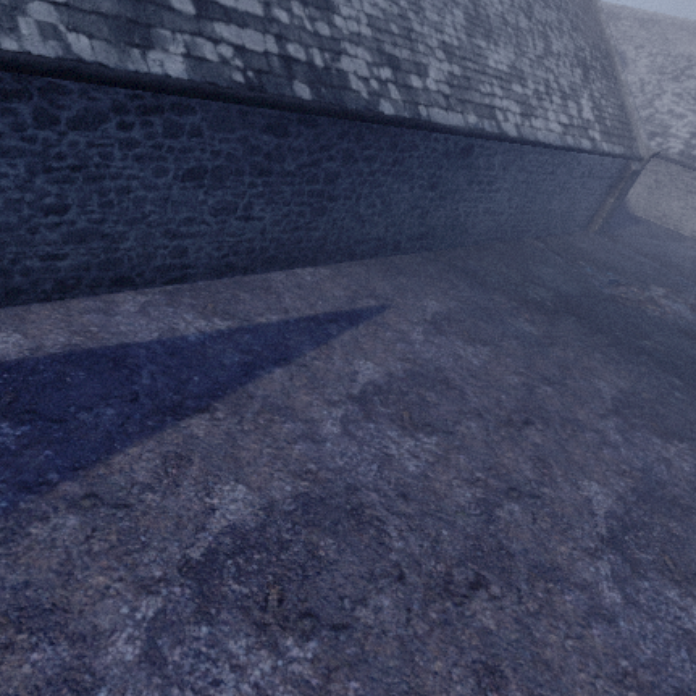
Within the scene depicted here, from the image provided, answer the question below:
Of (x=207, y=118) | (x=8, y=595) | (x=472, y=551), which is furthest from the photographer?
(x=207, y=118)

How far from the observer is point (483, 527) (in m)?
5.68

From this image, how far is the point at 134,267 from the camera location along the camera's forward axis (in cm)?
720

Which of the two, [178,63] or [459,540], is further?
[178,63]

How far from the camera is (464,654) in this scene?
170 inches

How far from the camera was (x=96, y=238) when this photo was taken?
257 inches

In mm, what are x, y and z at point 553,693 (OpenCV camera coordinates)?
(1646, 2830, 4315)

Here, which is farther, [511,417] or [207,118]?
[511,417]

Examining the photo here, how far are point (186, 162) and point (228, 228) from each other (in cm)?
137

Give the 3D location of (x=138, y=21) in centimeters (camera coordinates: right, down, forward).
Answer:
(-244, -374, 587)

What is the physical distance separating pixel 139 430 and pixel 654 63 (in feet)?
117

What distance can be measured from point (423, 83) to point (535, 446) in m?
7.16

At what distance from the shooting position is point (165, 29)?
6.13 m

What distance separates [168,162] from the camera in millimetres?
6734

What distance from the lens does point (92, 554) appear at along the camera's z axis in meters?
3.89

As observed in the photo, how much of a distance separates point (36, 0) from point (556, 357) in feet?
30.8

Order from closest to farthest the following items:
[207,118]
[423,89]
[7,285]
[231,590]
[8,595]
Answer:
[8,595], [231,590], [7,285], [207,118], [423,89]

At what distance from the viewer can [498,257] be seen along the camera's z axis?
48.1 ft

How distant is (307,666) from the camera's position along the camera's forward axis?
3.78 meters

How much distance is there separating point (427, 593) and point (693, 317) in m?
14.1

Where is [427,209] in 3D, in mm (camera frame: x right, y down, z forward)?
(1714, -3119, 12143)

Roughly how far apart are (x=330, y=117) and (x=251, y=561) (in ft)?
21.9

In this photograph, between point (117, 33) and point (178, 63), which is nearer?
point (117, 33)
